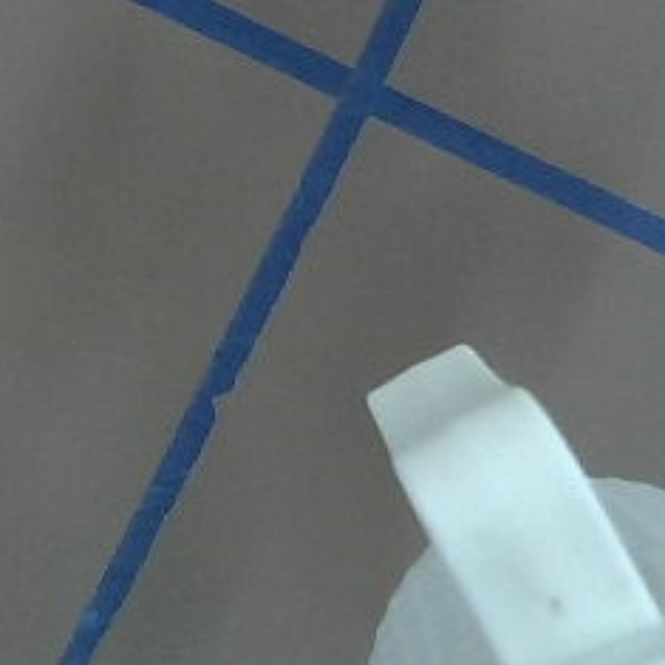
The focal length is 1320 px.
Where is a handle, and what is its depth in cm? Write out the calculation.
Location: (493, 479)
Edges: (438, 548), (581, 469)
Apparent size = √((581 - 438)² + (548 - 469)²) = 163 px
Physical size ≈ 1.8 cm
Distance from the camera = focal length × physical size / apparent size = 1320 × 1.8 / 163 = 14.6 cm
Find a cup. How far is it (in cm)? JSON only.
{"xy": [567, 595], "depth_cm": 13.9}
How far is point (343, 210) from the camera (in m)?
0.386
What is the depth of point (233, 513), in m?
0.405
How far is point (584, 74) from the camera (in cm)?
38.0
